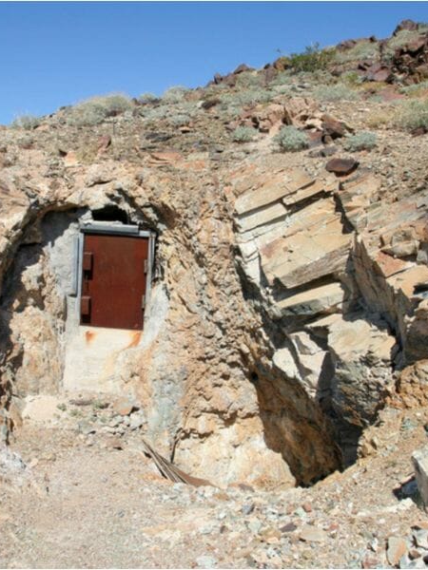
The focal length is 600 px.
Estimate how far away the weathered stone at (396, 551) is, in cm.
392.4
